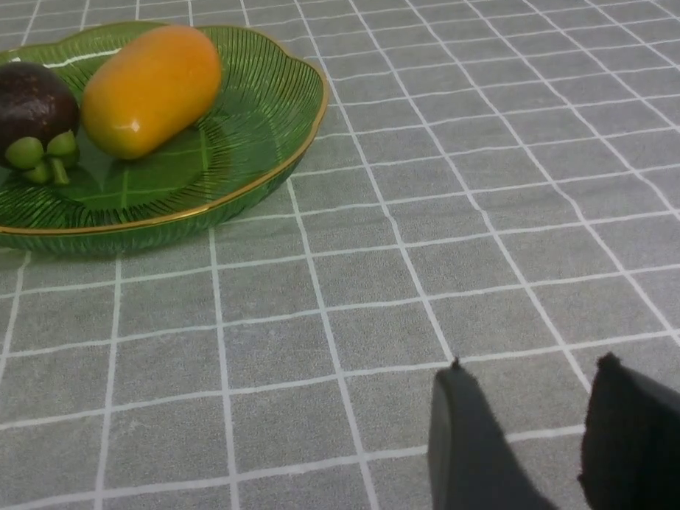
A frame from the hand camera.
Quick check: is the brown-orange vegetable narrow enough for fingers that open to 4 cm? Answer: No
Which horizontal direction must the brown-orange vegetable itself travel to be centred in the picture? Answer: Right
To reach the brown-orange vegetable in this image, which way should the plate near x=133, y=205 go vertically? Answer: Up
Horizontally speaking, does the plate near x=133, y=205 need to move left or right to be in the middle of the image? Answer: Right
